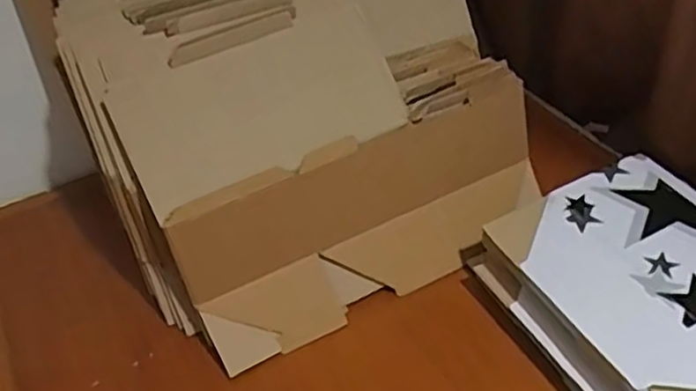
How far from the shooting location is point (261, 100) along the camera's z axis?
0.71m

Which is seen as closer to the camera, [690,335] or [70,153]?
[690,335]

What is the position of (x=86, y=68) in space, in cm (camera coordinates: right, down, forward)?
(-25.1, -12.2, 66.2)

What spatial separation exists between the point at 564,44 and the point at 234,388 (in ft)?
2.28

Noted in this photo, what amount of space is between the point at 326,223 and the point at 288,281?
72mm

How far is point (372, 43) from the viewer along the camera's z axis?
0.74 metres

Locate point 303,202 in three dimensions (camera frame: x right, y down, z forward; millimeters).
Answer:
(-44, 7, 686)

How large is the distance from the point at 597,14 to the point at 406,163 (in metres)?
0.41

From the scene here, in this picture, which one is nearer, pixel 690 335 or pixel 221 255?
pixel 690 335

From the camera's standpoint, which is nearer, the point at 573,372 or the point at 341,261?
the point at 573,372

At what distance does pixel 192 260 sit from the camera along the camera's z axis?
0.67 m

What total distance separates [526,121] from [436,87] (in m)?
0.12

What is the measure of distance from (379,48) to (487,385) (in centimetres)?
36.4

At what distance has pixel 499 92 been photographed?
2.426 feet

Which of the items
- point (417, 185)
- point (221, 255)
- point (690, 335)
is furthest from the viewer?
point (417, 185)

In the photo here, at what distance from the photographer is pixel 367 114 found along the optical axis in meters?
0.76

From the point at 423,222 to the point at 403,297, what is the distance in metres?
0.08

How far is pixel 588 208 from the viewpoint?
2.292ft

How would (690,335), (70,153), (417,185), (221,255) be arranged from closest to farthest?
(690,335) → (221,255) → (417,185) → (70,153)

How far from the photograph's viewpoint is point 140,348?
71.7 cm

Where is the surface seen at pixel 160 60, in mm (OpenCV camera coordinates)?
(-183, -132, 675)

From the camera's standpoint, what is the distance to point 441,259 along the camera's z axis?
0.75m

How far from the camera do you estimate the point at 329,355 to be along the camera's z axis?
2.247 ft
